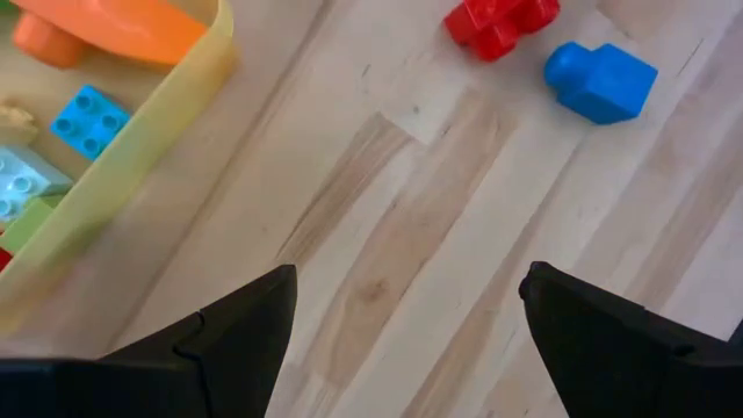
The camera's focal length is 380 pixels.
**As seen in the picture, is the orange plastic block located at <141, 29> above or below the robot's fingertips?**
above

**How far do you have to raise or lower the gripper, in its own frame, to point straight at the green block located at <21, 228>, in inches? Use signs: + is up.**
-0.8

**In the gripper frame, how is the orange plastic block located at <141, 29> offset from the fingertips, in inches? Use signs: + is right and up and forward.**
-5.1, 3.1, 4.4

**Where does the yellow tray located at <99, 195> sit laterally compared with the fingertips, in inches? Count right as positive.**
-6.0

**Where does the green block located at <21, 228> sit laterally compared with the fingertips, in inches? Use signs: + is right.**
-7.8

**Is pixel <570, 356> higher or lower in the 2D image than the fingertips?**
lower

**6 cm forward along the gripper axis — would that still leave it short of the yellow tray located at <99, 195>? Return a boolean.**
true

